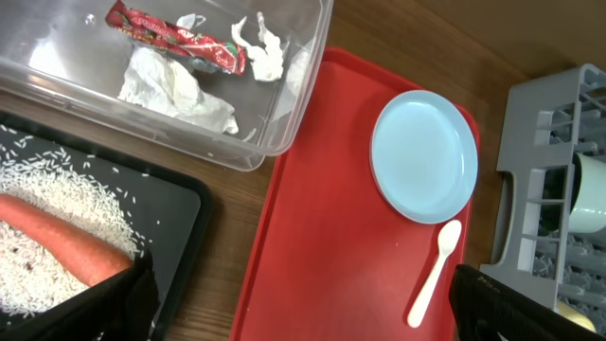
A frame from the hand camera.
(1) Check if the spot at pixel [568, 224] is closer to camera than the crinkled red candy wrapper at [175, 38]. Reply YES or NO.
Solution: NO
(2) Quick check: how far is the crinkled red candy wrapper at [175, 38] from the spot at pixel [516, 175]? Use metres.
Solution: The distance is about 0.495 m.
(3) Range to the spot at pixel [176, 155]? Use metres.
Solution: Approximately 0.328 m.
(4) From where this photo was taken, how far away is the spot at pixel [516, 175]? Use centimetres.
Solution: Close to 45.9 cm.
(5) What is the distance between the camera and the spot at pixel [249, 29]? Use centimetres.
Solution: Approximately 35.8 cm.
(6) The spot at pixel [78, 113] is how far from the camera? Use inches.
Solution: It's 11.8 in away.
